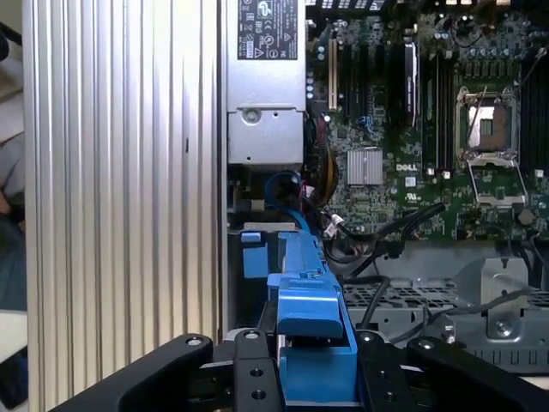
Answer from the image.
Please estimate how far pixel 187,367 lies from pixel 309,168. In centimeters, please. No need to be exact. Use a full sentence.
Measured in 3D, the distance from pixel 187,367 to pixel 309,168 is 33 centimeters.
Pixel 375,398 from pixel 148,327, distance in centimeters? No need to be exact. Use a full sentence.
The actual distance between pixel 375,398 and pixel 148,327 is close to 43 centimeters.
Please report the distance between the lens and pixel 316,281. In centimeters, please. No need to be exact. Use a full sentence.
The image puts pixel 316,281 at a depth of 13 centimeters.
